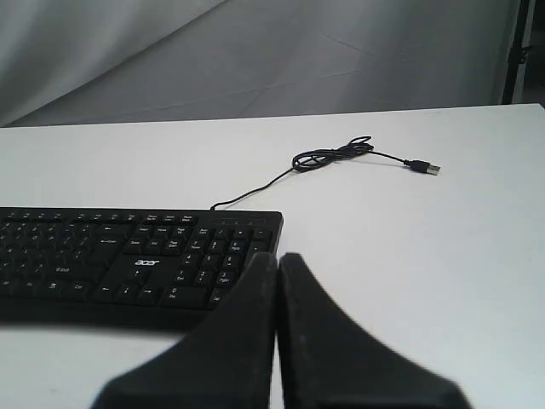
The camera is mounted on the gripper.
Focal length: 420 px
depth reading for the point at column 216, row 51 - 108.8 centimetres
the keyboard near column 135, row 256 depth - 39.1 centimetres
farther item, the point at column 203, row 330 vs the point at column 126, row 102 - the point at column 126, row 102
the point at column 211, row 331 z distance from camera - 7.4 centimetres
